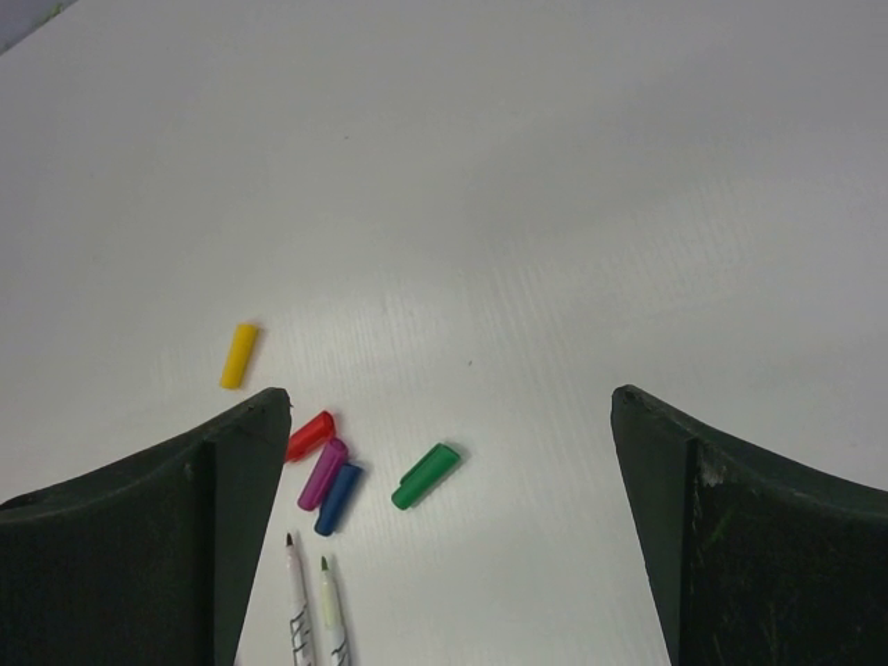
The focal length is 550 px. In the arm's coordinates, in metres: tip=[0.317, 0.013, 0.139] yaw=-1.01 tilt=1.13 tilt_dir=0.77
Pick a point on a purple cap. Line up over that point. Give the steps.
Purple cap: pixel (335, 454)
Spot straight below the gripper: (554, 419)
Error right in the image ≈ -0.118 m
Error up in the image ≈ -0.017 m
Image right, in the arm's axes = (cos(yaw), sin(yaw)) = (cos(-1.01), sin(-1.01)) = (0.532, -0.847)
Image up, in the arm's axes = (-sin(yaw), cos(yaw)) = (0.847, 0.532)
Move = error right × image right + error up × image up = -0.118 × (0.532, -0.847) + (-0.017) × (0.847, 0.532) = (-0.077, 0.091) m
Goal = tip + move = (0.317, 0.013) + (-0.077, 0.091) = (0.240, 0.104) m
Length of the move = √((-0.077)² + 0.091²) = 0.119 m
Lined up to begin with (within 0.02 m)? 0.119 ≥ 0.02, so no
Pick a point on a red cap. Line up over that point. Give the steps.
Red cap: pixel (319, 430)
Spot straight below the gripper: (554, 419)
Error right in the image ≈ -0.129 m
Error up in the image ≈ -0.004 m
Image right, in the arm's axes = (cos(yaw), sin(yaw)) = (cos(-1.01), sin(-1.01)) = (0.532, -0.847)
Image up, in the arm's axes = (-sin(yaw), cos(yaw)) = (0.847, 0.532)
Move = error right × image right + error up × image up = -0.129 × (0.532, -0.847) + (-0.004) × (0.847, 0.532) = (-0.072, 0.107) m
Goal = tip + move = (0.317, 0.013) + (-0.072, 0.107) = (0.245, 0.120) m
Length of the move = √((-0.072)² + 0.107²) = 0.129 m
Lined up to begin with (within 0.02 m)? 0.129 ≥ 0.02, so no
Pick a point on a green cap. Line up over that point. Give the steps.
Green cap: pixel (441, 458)
Spot straight below the gripper: (554, 419)
Error right in the image ≈ -0.055 m
Error up in the image ≈ -0.018 m
Image right, in the arm's axes = (cos(yaw), sin(yaw)) = (cos(-1.01), sin(-1.01)) = (0.532, -0.847)
Image up, in the arm's axes = (-sin(yaw), cos(yaw)) = (0.847, 0.532)
Move = error right × image right + error up × image up = -0.055 × (0.532, -0.847) + (-0.018) × (0.847, 0.532) = (-0.045, 0.037) m
Goal = tip + move = (0.317, 0.013) + (-0.045, 0.037) = (0.272, 0.050) m
Length of the move = √((-0.045)² + 0.037²) = 0.058 m
Lined up to begin with (within 0.02 m)? 0.058 ≥ 0.02, so no
